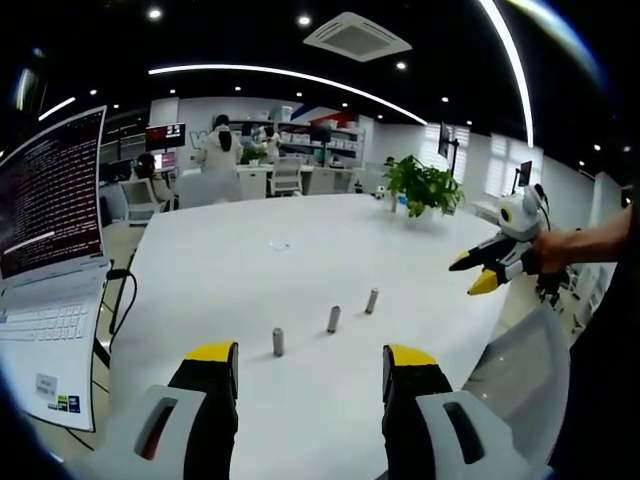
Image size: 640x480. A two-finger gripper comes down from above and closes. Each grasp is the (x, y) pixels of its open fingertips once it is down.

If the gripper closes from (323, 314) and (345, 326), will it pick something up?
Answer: Yes

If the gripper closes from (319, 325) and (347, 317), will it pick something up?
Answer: Yes

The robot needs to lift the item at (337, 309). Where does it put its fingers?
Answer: [[317, 323], [348, 317]]

